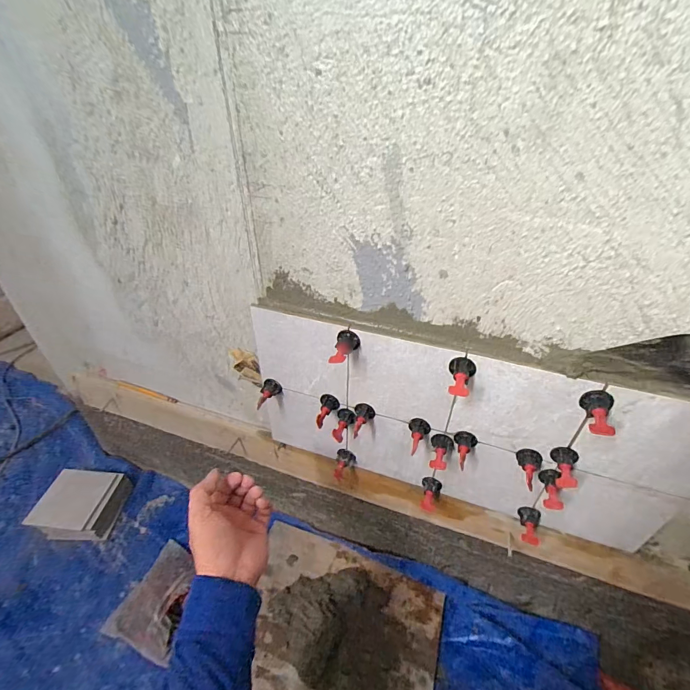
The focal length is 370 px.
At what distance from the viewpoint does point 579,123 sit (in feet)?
1.002

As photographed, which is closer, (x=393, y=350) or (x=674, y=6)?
(x=674, y=6)

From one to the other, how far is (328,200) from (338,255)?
0.065 metres

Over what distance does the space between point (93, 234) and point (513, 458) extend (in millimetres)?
710

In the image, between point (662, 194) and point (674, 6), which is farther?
point (662, 194)

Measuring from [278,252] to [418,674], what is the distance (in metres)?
0.829

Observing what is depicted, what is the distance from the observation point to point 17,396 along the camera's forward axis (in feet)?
4.285

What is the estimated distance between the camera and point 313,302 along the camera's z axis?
512 mm

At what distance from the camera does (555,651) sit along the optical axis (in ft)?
2.442

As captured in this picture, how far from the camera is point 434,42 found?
0.306m

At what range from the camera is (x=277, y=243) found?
0.474 m

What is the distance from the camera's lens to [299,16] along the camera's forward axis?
325mm

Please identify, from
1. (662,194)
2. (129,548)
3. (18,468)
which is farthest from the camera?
(18,468)

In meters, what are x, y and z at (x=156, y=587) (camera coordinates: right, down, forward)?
(-0.415, 0.534, 0.824)

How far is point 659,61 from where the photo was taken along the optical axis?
27.0 centimetres

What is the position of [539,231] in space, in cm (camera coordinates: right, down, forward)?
(18.9, -11.0, 36.3)

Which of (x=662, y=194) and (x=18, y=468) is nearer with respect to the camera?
(x=662, y=194)

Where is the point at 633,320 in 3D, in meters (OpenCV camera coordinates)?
(0.295, -0.025, 0.382)

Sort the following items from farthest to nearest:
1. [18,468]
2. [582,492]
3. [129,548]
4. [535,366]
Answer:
[18,468] > [129,548] > [582,492] > [535,366]

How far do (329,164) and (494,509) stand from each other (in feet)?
1.868

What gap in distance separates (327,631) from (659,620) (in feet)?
2.206

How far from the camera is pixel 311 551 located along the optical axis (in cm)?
93.3

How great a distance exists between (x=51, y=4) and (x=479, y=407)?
2.188 feet
